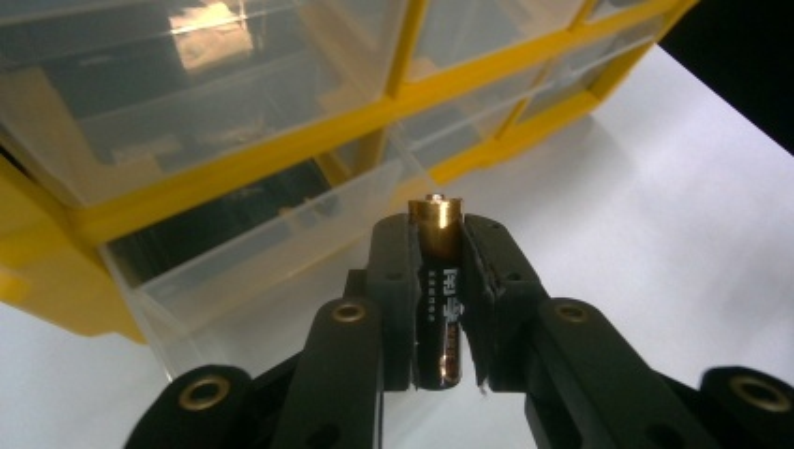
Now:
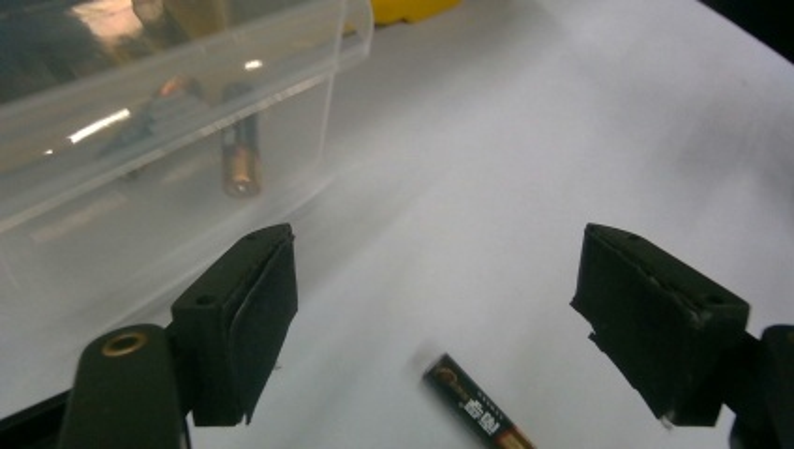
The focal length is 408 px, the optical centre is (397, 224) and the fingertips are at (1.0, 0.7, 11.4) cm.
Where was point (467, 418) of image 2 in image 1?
out of view
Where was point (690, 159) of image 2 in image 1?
[737, 304]
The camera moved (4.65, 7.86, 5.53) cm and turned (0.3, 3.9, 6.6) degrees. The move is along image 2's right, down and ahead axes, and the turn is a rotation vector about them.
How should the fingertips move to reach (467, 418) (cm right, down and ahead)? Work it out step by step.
Match in image 1: out of view, so can't triangulate
Depth ≈ 15.2 cm
Right of the camera = (x − centre x) × depth ÷ focal length = (467 − 397) × 15.2 ÷ 408 = 2.6 cm
Down from the camera = (y − centre y) × depth ÷ focal length = (418 − 224) × 15.2 ÷ 408 = 7.2 cm
From the fingertips = (right, down, depth) − fingertips = (2.6, 7.2, 15.2) − (1.0, 0.7, 11.4) = (1.6, 6.5, 3.8) cm
If I closed now, would that point be between the fingertips? no
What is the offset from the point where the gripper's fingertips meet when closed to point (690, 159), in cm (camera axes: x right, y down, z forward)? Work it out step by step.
Match in image 1: (737, 304)
Lens distortion: small
With the camera's turn undone = (737, 304) rotated by (-0.3, -3.9, -6.6) degrees = (699, 266)
Parallax in y = 266 − 159 = 107 px
Pixels from centre = 266 − 224 = 42 px
Depth = (focal length × move down − pixels from centre × move ahead) ÷ parallax = (408 × 7.86 − 42 × 5.53) ÷ 107 = (3206.88 − 232.26) ÷ 107 = 2974.62 ÷ 107 = 27.8 cm
Right of the camera ≈ 20.2 cm
Down from the camera ≈ -4.5 cm
From the fingertips = (right, down, depth) − fingertips = (20.2, -4.5, 27.8) − (1.0, 0.7, 11.4) = (19.2, -5.2, 16.4) cm
If I closed now, would that point be between the fingertips? no
